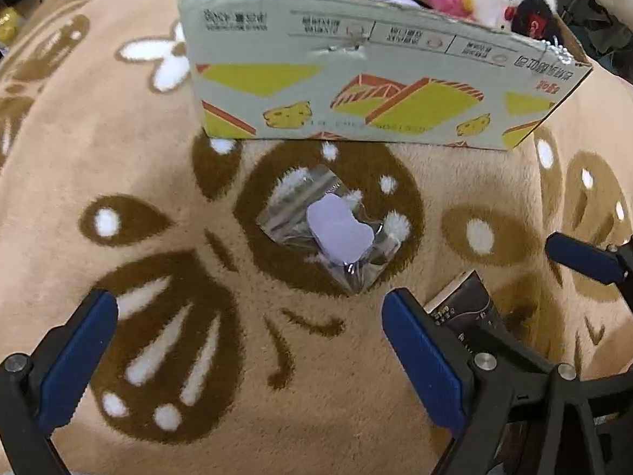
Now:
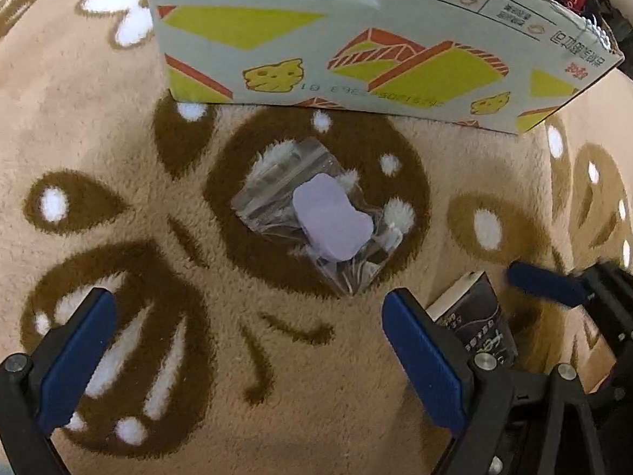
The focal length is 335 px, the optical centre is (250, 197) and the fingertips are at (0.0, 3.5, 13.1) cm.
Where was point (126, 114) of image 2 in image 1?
[168, 148]
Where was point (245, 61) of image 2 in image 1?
[264, 105]
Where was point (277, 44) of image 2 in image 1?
[288, 91]
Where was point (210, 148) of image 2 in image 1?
[238, 175]
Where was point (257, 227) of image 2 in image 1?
[278, 238]
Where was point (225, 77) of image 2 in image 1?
[249, 118]
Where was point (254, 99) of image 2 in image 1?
[273, 135]
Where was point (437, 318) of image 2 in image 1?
[432, 311]
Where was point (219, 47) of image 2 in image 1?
[243, 95]
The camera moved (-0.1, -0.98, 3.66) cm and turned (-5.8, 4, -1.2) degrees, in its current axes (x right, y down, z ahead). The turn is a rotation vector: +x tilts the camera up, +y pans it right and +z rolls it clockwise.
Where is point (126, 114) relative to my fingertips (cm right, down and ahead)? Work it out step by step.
In image 1: (168, 148)
Lens distortion: too large to triangulate
Depth ≈ 16.4 cm
Right of the camera ≈ -6.5 cm
Down from the camera ≈ -4.3 cm
Offset = (right, down, depth) - fingertips = (-6.5, -4.3, 16.4) - (0.0, 3.5, 13.1) = (-6.5, -7.8, 3.3) cm
Between the fingers? no
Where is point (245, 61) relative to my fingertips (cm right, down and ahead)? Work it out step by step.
In image 1: (264, 105)
Lens distortion: small
Without the rotation = (264, 105) rotated by (5.8, -4, 1.2) degrees = (243, 68)
Disparity in y = 68 - 61 = 7 px, too small to triangulate
Depth ≈ 13.3 cm
Right of the camera ≈ -0.2 cm
Down from the camera ≈ -5.7 cm
Offset = (right, down, depth) - fingertips = (-0.2, -5.7, 13.3) - (0.0, 3.5, 13.1) = (-0.2, -9.2, 0.2) cm
Between the fingers? no
